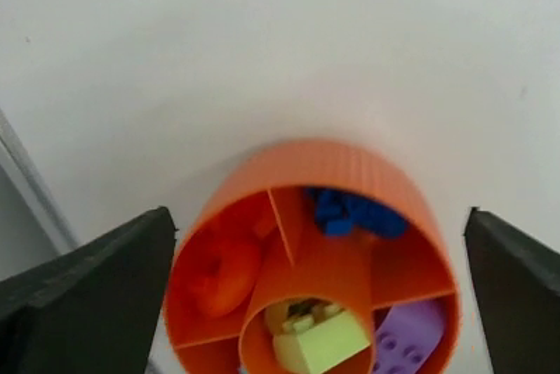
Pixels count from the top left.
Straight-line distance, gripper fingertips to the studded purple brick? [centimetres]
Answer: From the end effector fingertips to the studded purple brick it is 15.1 centimeters.
